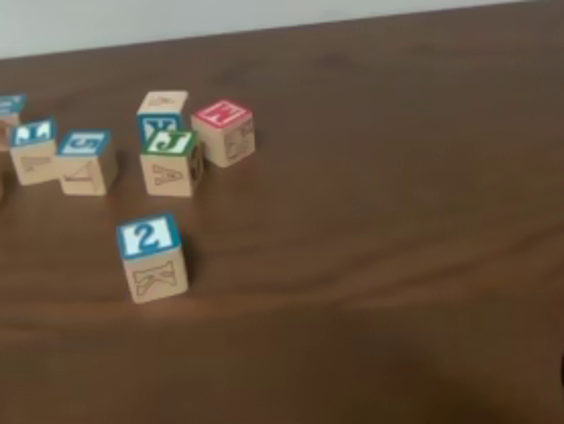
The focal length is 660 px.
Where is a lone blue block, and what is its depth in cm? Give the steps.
Location: (151, 259)
Opposite edges: (143, 219), (163, 298)
Apparent size = √((163 - 143)² + (298 - 219)²) = 81 px
Real size ≈ 4.1 cm
Distance from the camera = focal length × real size / apparent size = 660 × 4.1 / 81 = 33.4 cm
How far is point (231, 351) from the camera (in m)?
0.305
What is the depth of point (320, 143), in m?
0.445
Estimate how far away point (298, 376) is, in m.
0.290
